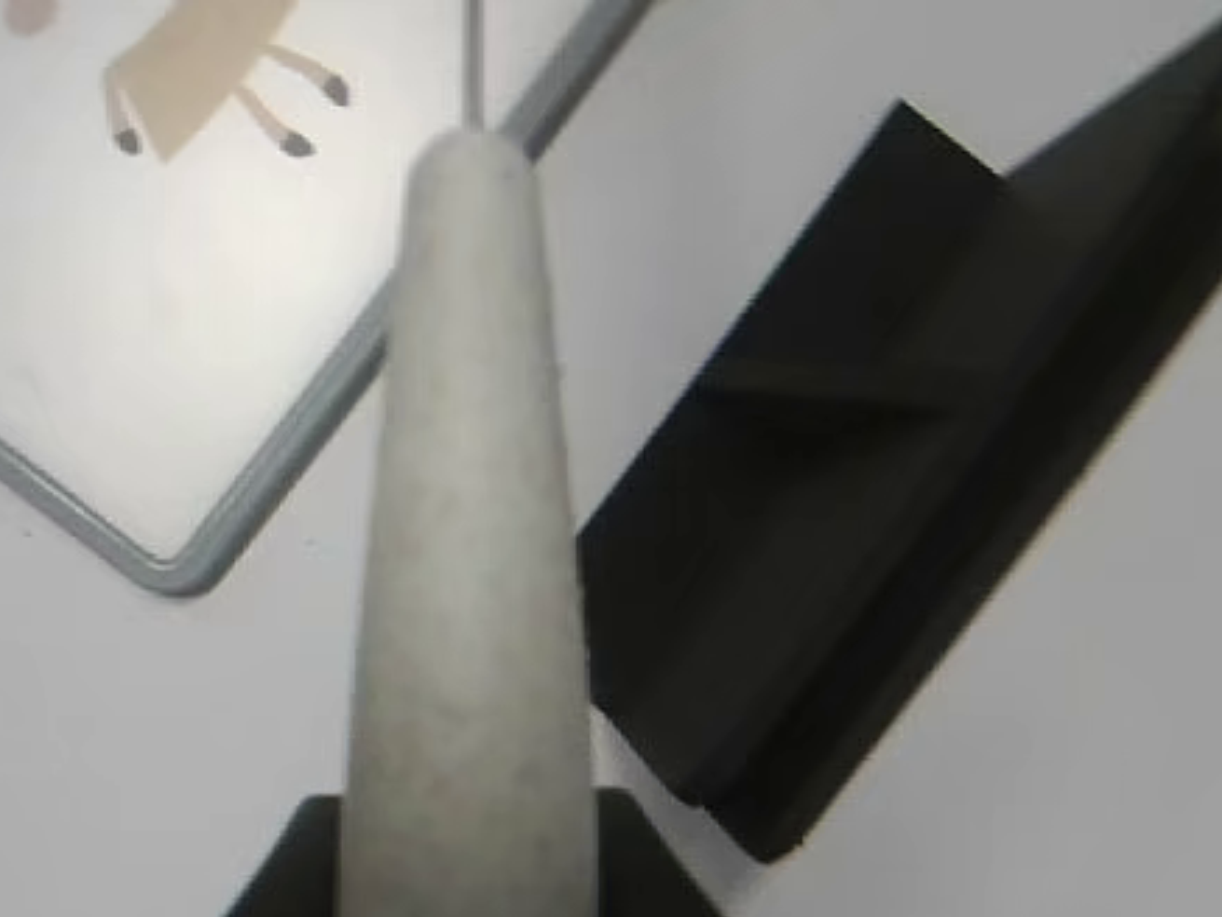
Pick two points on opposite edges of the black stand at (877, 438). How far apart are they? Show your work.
Actual size ≈ 14.8 cm
Opposite edges: (644, 755), (1144, 79)
Apparent size = √((1144 - 644)² + (755 - 79)²) = 841 px
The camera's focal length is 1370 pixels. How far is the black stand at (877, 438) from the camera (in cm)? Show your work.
Distance from the camera = focal length × actual size / apparent size = 1370 × 14.8 / 841 = 24.1 cm
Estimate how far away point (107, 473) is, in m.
0.32
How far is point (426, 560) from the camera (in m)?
0.09
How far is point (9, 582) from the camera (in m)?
0.33
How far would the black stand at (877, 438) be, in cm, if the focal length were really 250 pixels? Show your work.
Distance from the camera = focal length × actual size / apparent size = 250 × 14.8 / 841 = 4.4 cm
